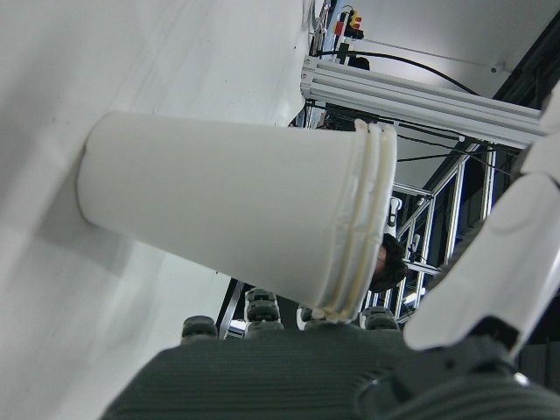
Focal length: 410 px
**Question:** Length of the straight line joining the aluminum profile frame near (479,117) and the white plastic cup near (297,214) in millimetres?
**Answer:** approximately 607 mm

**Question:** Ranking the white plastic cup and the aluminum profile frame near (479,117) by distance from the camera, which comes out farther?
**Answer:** the aluminum profile frame

